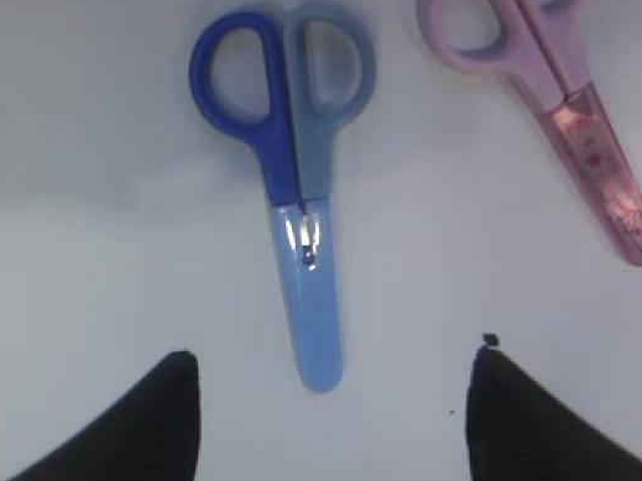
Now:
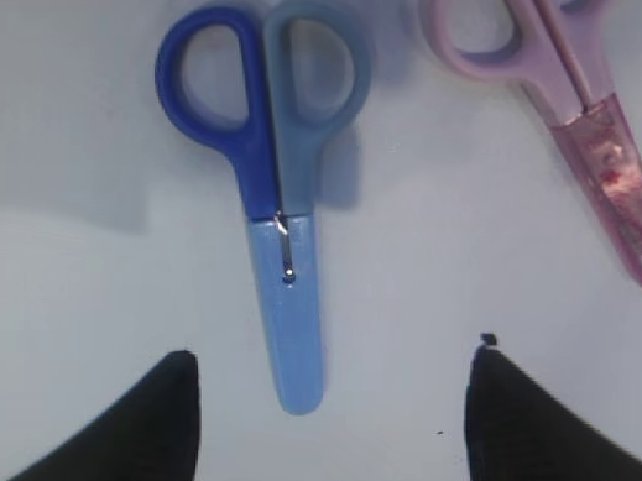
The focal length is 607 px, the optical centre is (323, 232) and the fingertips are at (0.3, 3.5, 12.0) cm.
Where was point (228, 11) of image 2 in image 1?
[252, 16]
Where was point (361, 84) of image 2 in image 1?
[368, 79]
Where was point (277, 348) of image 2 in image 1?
[299, 327]
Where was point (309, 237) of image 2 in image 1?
[326, 220]
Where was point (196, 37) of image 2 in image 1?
[224, 40]
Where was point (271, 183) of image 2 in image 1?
[291, 170]
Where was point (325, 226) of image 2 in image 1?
[339, 213]
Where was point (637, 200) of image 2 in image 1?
[619, 182]
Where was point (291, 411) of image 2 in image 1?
[311, 388]
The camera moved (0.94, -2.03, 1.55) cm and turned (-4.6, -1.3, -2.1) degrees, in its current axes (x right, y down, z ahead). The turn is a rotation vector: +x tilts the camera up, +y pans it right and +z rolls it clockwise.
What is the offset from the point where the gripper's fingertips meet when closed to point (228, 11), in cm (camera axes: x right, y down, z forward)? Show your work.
Match in image 1: (252, 16)
Lens distortion: small
Without the rotation = (252, 16) rotated by (4.6, 1.3, 2.1) degrees = (273, -42)
Disparity in y = -42 - 11 = -53 px
Pixels from centre = -42 - 232 = -274 px
Depth = (focal length * move down - pixels from centre * move ahead) / disparity = (607 * (-2.03) - (-274) * 1.55) / (-53) = (-1232.21 - (-424.7)) / (-53) = -807.51 / (-53) = 15.2 cm
Right of the camera = (x - centre x) * depth / focal length = (228 - 323) * 15.2 / 607 = -2.4 cm
Down from the camera = (y - centre y) * depth / focal length = (11 - 232) * 15.2 / 607 = -5.5 cm
From the fingertips = (right, down, depth) - fingertips = (-2.4, -5.5, 15.2) - (0.3, 3.5, 12.0) = (-2.7, -9.0, 3.2) cm
Is that point where the fingertips would close? no
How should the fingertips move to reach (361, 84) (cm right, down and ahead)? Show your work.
Match in image 1: (368, 79)
Lens distortion: small
Without the rotation = (368, 79) rotated by (4.6, 1.3, 2.1) degrees = (390, 28)
Disparity in y = 28 - 84 = -56 px
Pixels from centre = 28 - 232 = -204 px
Depth = (focal length * move down - pixels from centre * move ahead) / disparity = (607 * (-2.03) - (-204) * 1.55) / (-56) = (-1232.21 - (-316.2)) / (-56) = -916.01 / (-56) = 16.4 cm
Right of the camera = (x - centre x) * depth / focal length = (361 - 323) * 16.4 / 607 = 1.0 cm
Down from the camera = (y - centre y) * depth / focal length = (84 - 232) * 16.4 / 607 = -4.0 cm
From the fingertips = (right, down, depth) - fingertips = (1.0, -4.0, 16.4) - (0.3, 3.5, 12.0) = (0.7, -7.5, 4.4) cm
Is that point where the fingertips would close? no
